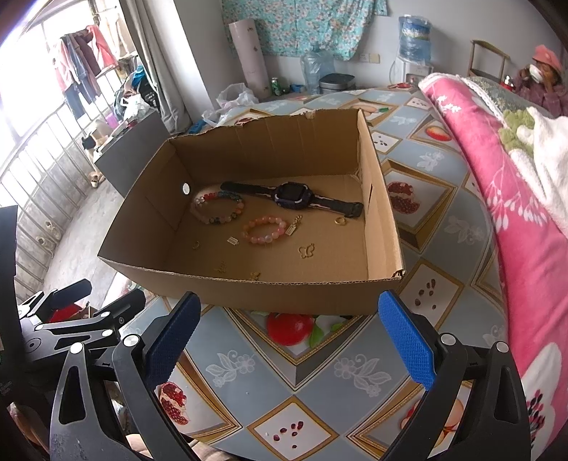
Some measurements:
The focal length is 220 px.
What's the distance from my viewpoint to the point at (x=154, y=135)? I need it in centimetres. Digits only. 122.0
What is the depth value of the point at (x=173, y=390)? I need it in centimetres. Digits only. 19.3
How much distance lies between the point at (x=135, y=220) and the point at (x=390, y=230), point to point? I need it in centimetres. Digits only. 29.3
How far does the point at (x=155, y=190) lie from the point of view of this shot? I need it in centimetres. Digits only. 28.5
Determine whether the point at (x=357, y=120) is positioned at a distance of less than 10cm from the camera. No
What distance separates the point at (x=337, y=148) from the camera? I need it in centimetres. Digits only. 28.8
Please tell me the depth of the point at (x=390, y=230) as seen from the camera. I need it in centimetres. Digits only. 13.9
